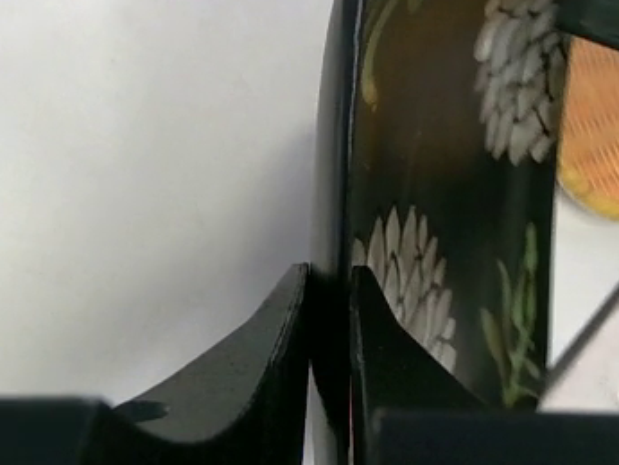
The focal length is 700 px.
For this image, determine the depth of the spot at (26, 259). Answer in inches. 10.1 in.
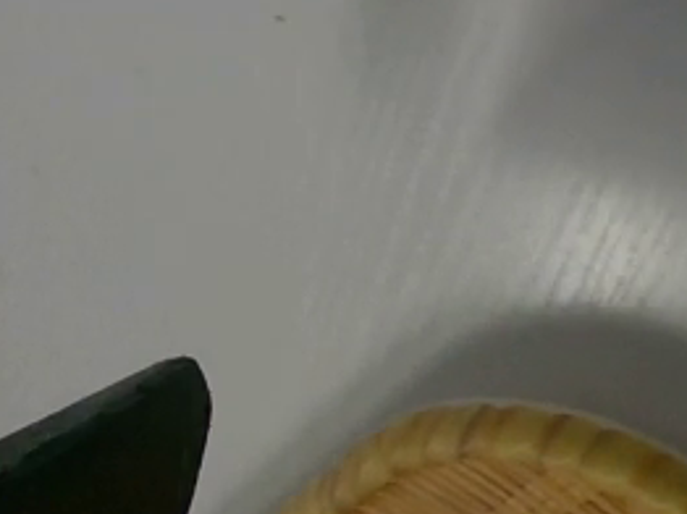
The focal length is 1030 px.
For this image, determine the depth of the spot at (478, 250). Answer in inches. 7.7 in.
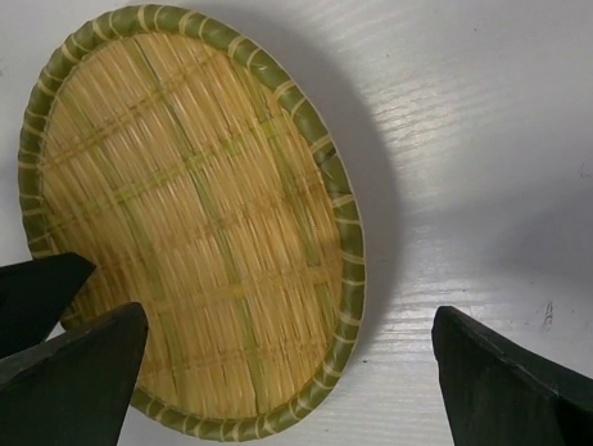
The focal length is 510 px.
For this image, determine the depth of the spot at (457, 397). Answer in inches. 4.8 in.
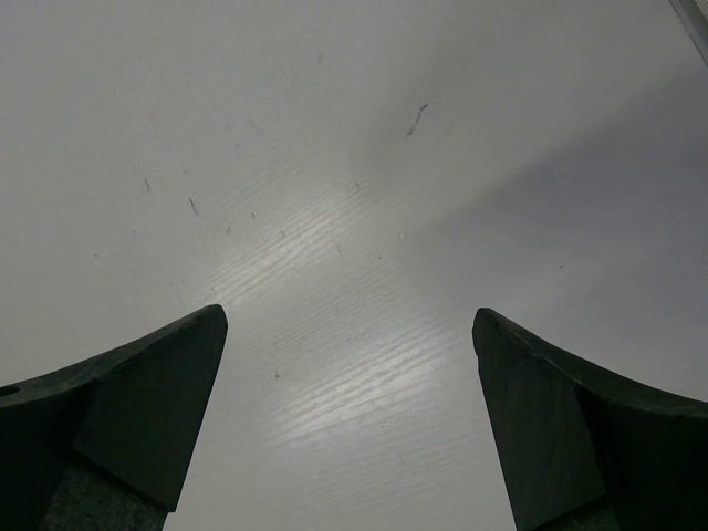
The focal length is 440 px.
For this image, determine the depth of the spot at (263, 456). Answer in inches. 11.7 in.
